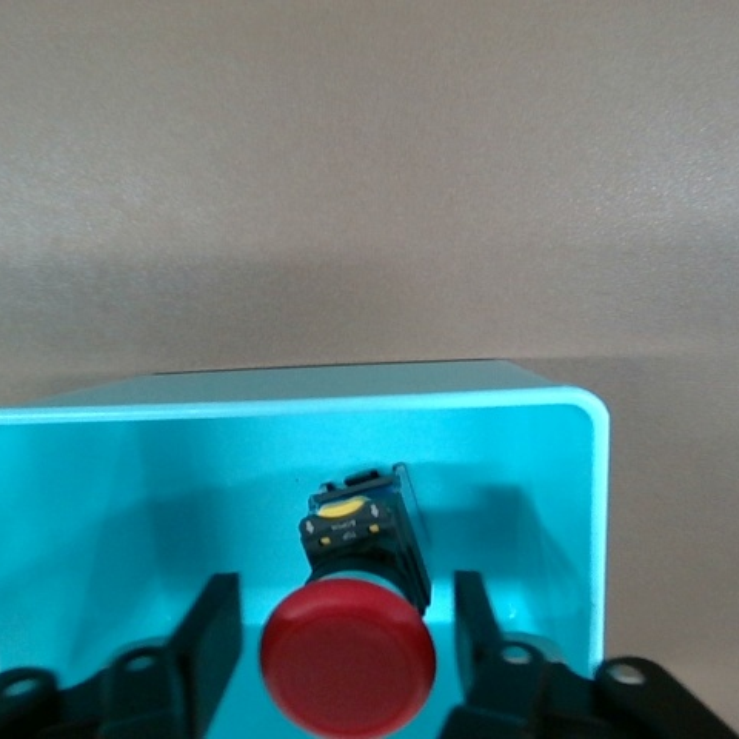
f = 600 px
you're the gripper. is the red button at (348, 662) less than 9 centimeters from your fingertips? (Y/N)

Y

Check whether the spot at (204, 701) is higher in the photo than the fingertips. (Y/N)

N

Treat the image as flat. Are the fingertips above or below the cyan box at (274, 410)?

below

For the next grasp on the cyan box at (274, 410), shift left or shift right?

left

